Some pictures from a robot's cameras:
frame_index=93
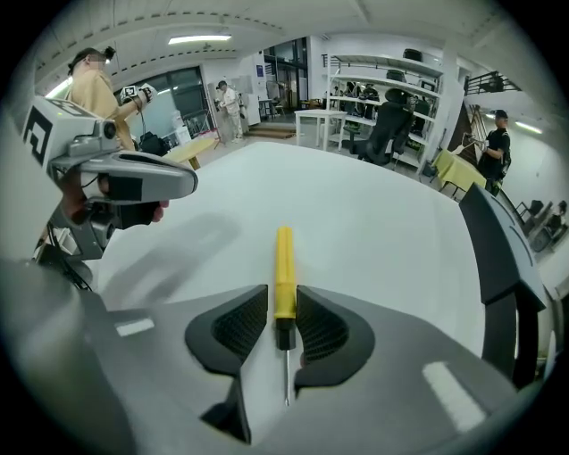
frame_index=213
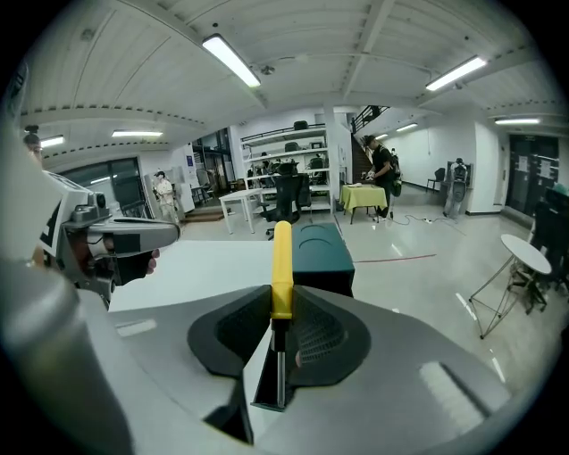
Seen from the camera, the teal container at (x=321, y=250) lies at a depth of 310 millimetres.
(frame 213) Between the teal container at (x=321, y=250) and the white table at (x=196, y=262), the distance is 435 millimetres.
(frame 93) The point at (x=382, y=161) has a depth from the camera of 1194 millimetres.
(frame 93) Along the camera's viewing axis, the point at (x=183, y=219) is 210 millimetres out.
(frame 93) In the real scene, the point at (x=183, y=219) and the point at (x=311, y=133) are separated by 3956 millimetres, point to point.
